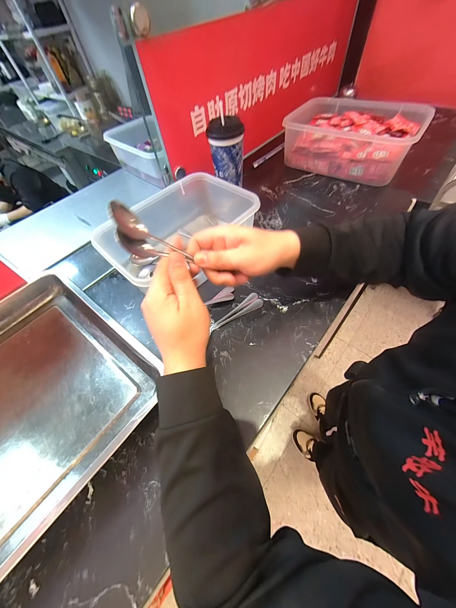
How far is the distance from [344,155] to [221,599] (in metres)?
0.851

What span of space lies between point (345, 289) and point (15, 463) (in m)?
0.592

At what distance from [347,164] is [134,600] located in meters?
0.893

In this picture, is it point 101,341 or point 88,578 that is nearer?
point 88,578

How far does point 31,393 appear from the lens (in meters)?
0.367

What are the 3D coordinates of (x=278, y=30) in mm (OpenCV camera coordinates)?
(158, -856, 696)

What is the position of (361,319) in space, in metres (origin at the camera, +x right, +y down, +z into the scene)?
(0.959, 0.112, 1.599)

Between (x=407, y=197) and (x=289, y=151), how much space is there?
35.3 centimetres

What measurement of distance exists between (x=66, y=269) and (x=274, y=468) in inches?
50.79

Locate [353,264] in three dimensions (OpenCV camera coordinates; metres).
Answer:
(0.198, -0.063, 0.352)

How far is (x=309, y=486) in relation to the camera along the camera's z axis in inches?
42.82

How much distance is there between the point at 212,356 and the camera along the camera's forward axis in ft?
1.246

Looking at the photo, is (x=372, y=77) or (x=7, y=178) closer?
(x=372, y=77)

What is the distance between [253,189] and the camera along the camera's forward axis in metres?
0.726

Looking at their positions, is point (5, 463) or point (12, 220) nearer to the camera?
point (5, 463)

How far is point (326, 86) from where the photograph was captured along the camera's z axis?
0.928m

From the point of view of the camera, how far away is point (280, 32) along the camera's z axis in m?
0.710

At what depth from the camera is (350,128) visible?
0.635 m

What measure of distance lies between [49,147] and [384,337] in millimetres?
3210

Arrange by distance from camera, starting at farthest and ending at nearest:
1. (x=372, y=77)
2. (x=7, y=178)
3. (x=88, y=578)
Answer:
1. (x=7, y=178)
2. (x=372, y=77)
3. (x=88, y=578)

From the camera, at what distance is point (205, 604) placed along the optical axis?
0.182 m

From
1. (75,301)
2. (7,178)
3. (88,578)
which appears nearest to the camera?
(88,578)

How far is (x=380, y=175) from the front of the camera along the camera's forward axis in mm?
582
